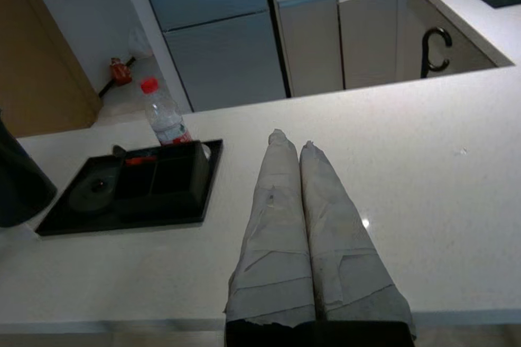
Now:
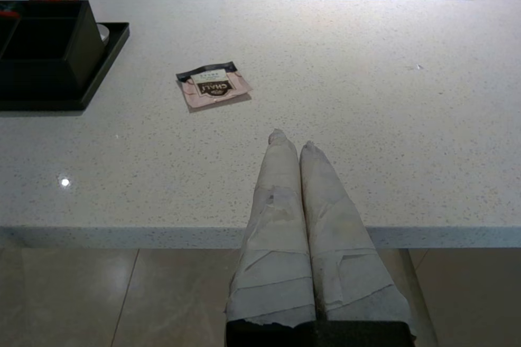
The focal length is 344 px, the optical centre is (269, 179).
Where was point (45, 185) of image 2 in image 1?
[189, 286]
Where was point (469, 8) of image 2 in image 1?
[511, 77]
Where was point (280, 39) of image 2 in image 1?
[341, 137]
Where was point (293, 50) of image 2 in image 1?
[353, 147]
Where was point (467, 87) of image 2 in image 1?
[511, 168]
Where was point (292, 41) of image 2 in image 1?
[352, 138]
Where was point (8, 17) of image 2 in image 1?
[150, 161]
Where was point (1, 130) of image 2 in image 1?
[152, 242]
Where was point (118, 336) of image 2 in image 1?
out of view
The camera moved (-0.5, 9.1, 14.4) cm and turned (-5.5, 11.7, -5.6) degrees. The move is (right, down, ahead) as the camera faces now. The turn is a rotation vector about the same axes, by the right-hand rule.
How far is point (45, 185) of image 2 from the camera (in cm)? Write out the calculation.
Same point in image 1: (189, 286)
Lens distortion: small
Without the rotation = (189, 286) rotated by (5.5, -11.7, 5.6) degrees = (104, 245)
Disparity in y = 245 − 185 = 60 px
Pixels from centre = 245 − 179 = 66 px
Depth = (focal length × move down − pixels from centre × move ahead) / disparity = (344 × 9.1 − 66 × 14.4) / 60 = (3130.4 − 950.4) / 60 = 2180 / 60 = 36.3 cm
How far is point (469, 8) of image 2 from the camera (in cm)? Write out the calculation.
Same point in image 1: (511, 77)
Lens distortion: small
Without the rotation = (511, 77) rotated by (5.5, -11.7, 5.6) degrees = (432, 73)
Disparity in y = 73 − 8 = 65 px
Pixels from centre = 73 − 179 = -106 px
Depth = (focal length × move down − pixels from centre × move ahead) / disparity = (344 × 9.1 − (-106) × 14.4) / 65 = (3130.4 − (-1526.4)) / 65 = 4656.8 / 65 = 71.6 cm
